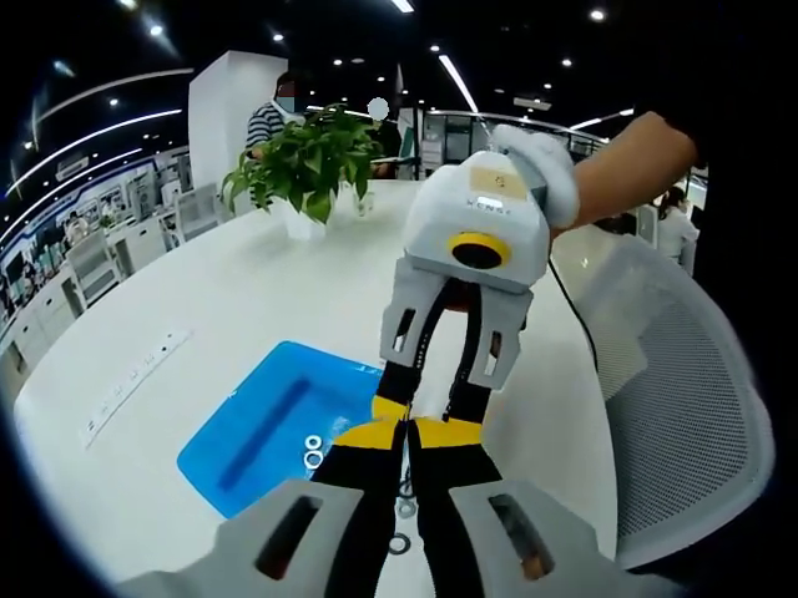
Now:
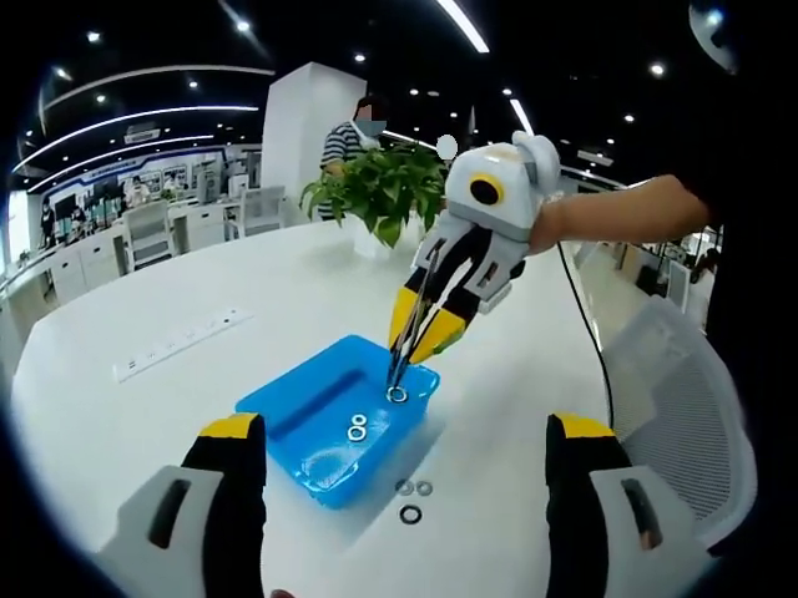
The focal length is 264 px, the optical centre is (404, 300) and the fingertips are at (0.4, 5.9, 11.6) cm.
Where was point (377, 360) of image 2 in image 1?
[319, 363]
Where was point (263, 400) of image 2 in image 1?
[203, 445]
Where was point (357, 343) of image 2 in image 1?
[291, 349]
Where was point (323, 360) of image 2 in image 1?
[259, 379]
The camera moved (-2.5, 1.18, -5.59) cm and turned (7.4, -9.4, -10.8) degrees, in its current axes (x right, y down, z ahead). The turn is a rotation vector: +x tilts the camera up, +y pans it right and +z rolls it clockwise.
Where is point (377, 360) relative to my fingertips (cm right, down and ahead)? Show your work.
Same point in image 1: (319, 363)
Lens distortion: too large to triangulate
Depth by eye: about 29.6 cm
Right of the camera: about -3.2 cm
Down from the camera: about 6.9 cm
From the fingertips = (right, down, depth) - fingertips = (-3.2, 6.9, 29.6) - (0.4, 5.9, 11.6) = (-3.6, 1.0, 18.0) cm
Would closing now pinch that exact spot? no
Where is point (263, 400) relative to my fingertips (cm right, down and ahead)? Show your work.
Same point in image 1: (203, 445)
Lens distortion: too large to triangulate
Depth by eye: about 20.9 cm
Right of the camera: about -13.2 cm
Down from the camera: about 9.4 cm
From the fingertips = (right, down, depth) - fingertips = (-13.2, 9.4, 20.9) - (0.4, 5.9, 11.6) = (-13.6, 3.5, 9.3) cm
Would closing now pinch that exact spot? no
